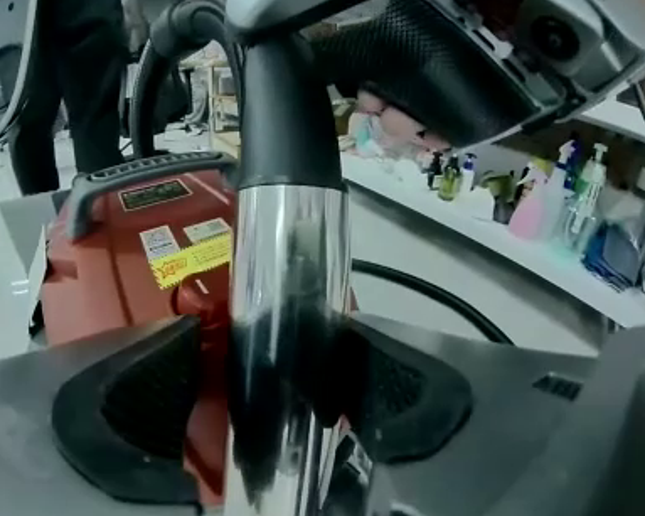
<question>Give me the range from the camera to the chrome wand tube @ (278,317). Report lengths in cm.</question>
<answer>Its depth is about 8.7 cm.</answer>
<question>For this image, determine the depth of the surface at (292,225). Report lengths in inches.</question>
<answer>About 3.2 in.</answer>
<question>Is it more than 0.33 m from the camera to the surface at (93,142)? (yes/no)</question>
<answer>yes</answer>
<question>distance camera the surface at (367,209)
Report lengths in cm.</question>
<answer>Somewhere near 117.6 cm.</answer>
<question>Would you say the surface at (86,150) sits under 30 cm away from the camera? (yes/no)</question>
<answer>no</answer>
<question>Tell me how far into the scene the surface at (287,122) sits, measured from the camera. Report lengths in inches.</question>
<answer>That's 2.7 in.</answer>
